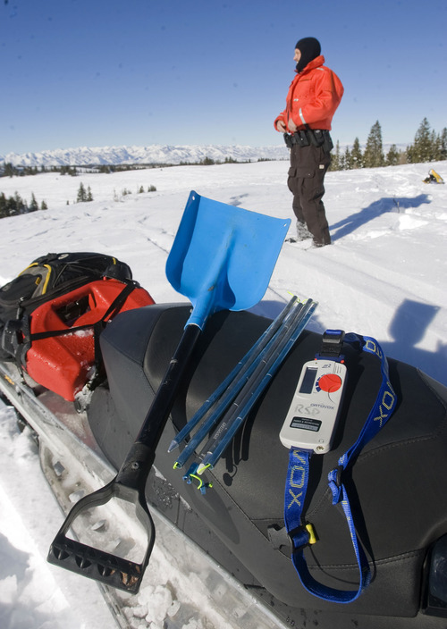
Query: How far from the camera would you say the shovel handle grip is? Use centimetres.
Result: 60.6
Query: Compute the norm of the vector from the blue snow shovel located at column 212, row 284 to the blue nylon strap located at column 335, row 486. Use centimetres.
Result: 48.8
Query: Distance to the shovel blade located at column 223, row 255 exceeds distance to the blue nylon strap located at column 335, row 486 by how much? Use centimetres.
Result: 43.9
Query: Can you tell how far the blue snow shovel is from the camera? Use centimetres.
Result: 94.5
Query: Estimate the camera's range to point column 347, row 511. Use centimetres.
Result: 55.9
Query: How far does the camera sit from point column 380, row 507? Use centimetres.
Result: 57.1
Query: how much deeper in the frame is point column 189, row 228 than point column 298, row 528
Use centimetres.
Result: 47.0
